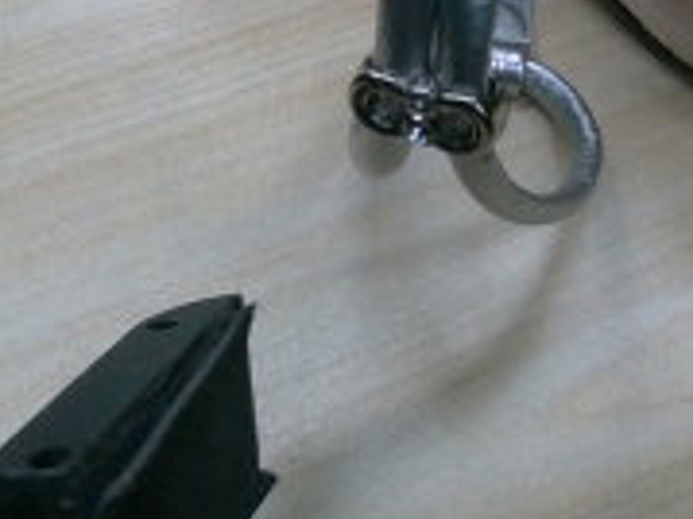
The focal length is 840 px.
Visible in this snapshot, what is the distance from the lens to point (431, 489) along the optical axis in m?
0.11

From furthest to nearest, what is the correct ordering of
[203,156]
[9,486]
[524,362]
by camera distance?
[203,156] > [524,362] > [9,486]

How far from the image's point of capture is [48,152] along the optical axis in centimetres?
14.4

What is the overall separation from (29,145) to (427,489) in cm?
8.4

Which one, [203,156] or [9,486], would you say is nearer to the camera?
[9,486]

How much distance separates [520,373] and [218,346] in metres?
0.05

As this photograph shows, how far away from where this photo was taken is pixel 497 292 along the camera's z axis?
0.13 meters

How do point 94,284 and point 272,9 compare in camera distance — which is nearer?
point 94,284

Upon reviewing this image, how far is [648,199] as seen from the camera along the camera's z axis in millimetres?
130

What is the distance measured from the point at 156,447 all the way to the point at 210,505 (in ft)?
0.05

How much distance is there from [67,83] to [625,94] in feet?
0.31

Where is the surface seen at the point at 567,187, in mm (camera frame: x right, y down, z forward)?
(35, -11, 128)

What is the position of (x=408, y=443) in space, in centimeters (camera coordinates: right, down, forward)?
(0.9, 2.6, 11.7)

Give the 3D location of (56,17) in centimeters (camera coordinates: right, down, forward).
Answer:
(-4.9, -4.1, 15.7)

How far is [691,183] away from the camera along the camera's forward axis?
13.1cm

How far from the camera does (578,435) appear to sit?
0.12 meters

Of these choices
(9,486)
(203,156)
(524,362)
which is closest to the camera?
(9,486)

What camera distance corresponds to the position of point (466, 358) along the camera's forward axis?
0.12 m

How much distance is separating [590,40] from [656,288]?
0.05 meters

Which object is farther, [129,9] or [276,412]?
[129,9]

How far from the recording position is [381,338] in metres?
0.12

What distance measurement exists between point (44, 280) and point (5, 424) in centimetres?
2.2

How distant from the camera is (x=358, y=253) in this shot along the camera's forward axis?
13.1cm
